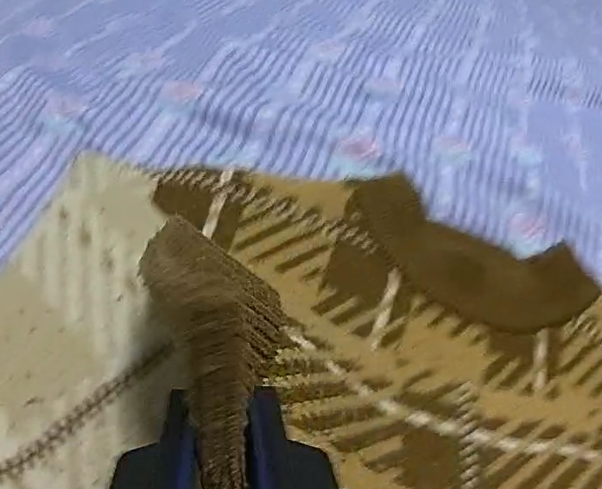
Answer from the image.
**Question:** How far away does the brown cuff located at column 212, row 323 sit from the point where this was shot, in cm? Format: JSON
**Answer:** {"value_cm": 11.7}

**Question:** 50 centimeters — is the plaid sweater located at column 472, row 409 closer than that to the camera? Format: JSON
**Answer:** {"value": true}

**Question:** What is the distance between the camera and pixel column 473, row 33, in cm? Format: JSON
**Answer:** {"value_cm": 46.4}

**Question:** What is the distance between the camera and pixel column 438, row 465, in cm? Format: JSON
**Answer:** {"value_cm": 16.9}

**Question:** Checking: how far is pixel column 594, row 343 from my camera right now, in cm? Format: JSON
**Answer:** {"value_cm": 22.1}

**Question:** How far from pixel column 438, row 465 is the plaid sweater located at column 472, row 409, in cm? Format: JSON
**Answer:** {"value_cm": 3.0}

